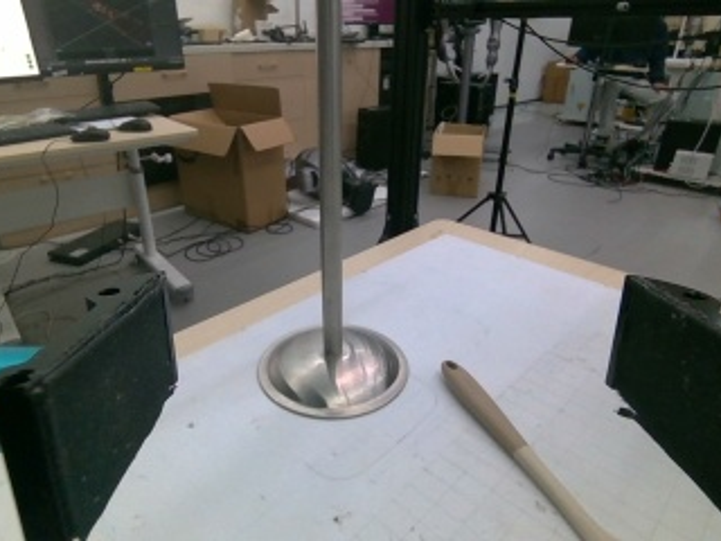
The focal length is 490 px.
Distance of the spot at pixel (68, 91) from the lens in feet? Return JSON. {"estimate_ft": 6.8}
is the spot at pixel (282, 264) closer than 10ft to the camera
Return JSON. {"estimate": true}
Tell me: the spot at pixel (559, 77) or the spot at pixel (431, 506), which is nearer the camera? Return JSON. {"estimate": "spot at pixel (431, 506)"}
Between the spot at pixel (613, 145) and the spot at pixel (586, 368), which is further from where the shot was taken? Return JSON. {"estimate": "spot at pixel (613, 145)"}
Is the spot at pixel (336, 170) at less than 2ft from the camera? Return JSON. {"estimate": true}
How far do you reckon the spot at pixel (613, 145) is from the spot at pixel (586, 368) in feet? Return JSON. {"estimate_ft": 11.6}
